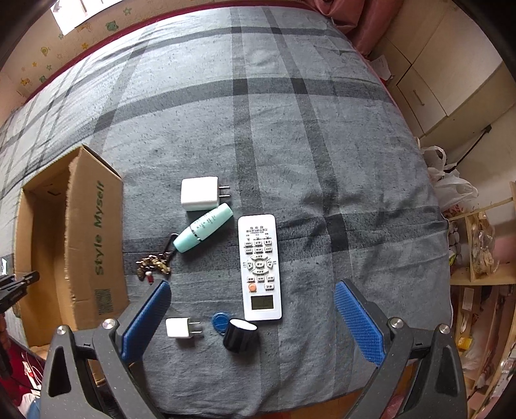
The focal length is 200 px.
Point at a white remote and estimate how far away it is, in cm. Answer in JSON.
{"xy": [257, 230], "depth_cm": 24.7}
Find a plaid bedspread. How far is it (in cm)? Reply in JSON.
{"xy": [262, 99], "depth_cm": 30.8}
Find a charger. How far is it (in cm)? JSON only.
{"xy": [199, 192], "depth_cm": 25.2}
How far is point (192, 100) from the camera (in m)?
0.31
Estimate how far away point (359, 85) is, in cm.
31.8
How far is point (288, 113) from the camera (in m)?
0.30
